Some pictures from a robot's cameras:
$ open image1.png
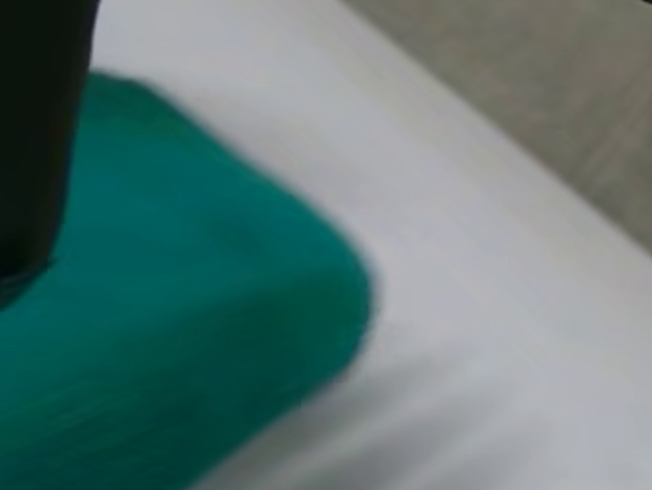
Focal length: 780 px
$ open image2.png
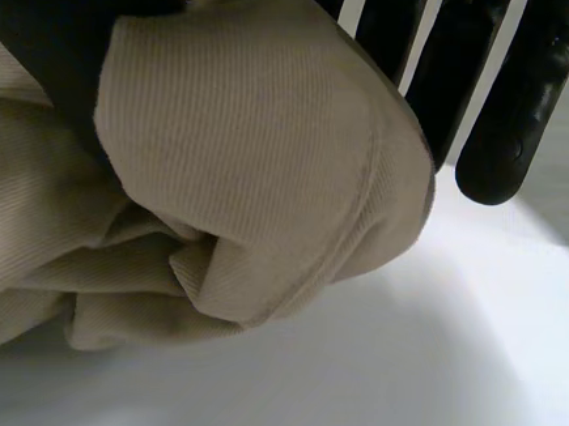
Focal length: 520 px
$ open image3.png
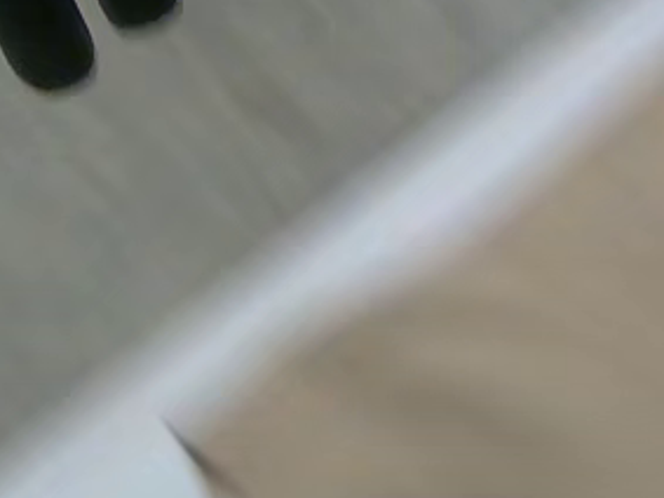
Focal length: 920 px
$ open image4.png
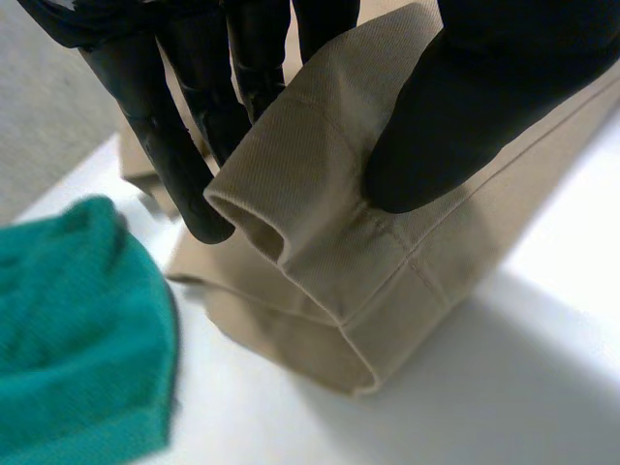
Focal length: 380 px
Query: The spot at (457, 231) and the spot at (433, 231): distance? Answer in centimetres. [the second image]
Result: 1.9 cm
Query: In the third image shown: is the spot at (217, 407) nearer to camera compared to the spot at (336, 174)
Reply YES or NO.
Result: YES
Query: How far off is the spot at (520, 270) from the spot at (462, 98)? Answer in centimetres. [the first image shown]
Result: 32.6 cm
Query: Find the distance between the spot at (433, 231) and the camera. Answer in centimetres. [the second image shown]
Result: 25.0 cm
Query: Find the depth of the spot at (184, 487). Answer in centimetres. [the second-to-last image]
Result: 47.5 cm
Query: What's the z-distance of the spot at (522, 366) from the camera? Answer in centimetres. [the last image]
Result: 15.6 cm
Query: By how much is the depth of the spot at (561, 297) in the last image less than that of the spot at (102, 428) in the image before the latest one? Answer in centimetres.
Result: 44.1 cm
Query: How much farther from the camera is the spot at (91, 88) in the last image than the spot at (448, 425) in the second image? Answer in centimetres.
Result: 46.7 cm
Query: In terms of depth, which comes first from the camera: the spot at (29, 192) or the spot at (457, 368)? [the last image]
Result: the spot at (457, 368)
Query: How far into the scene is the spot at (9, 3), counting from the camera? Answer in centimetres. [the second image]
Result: 6.9 cm
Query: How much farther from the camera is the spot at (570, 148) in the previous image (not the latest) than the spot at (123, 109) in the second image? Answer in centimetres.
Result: 47.9 cm
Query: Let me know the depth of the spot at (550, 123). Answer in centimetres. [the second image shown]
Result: 45.9 cm
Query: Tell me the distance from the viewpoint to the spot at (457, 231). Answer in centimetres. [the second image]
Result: 26.0 cm
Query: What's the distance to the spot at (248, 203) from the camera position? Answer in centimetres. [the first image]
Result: 29.0 cm
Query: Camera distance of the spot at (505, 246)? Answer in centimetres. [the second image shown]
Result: 26.3 cm
